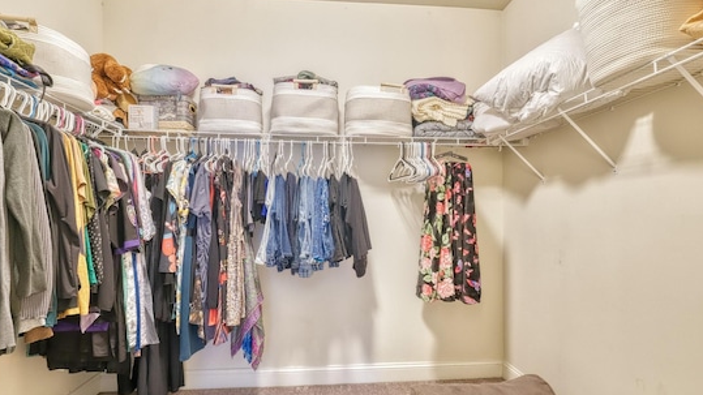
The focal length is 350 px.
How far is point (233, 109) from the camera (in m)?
2.05
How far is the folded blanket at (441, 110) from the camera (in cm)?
221.7
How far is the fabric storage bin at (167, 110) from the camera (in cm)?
209.6
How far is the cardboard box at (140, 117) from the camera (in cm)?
204.7
